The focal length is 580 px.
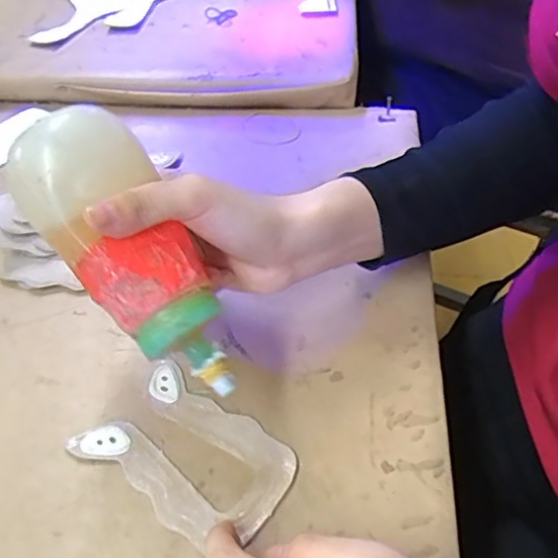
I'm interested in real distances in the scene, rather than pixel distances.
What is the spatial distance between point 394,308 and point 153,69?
0.33 meters

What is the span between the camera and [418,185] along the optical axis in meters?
0.35

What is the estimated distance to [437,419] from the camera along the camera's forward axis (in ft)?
1.08

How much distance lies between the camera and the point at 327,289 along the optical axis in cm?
39.4

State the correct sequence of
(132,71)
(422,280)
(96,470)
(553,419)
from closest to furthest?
(96,470), (553,419), (422,280), (132,71)

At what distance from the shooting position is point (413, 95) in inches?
26.07

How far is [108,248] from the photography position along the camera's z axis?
268 mm

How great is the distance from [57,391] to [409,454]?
208 mm

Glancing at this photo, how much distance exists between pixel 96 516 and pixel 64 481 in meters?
0.03

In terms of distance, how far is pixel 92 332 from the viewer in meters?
0.37

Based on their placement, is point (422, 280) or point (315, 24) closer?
point (422, 280)

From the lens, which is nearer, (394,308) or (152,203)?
(152,203)

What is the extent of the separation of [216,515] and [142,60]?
427 mm

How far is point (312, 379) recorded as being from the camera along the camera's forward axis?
34.9cm

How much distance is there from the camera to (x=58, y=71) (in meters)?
0.54

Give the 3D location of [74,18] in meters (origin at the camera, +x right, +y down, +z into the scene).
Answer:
(-0.218, -0.277, 0.611)

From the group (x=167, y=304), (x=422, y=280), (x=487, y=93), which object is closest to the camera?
(x=167, y=304)

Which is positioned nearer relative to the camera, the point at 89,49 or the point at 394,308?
the point at 394,308

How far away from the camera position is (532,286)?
46.6 cm

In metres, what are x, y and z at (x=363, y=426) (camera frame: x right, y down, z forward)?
(0.047, 0.082, 0.326)

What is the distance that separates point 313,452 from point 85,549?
4.97 inches

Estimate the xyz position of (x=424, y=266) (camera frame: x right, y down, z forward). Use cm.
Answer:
(9.8, -0.8, 40.0)

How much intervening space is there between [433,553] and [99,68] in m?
0.48
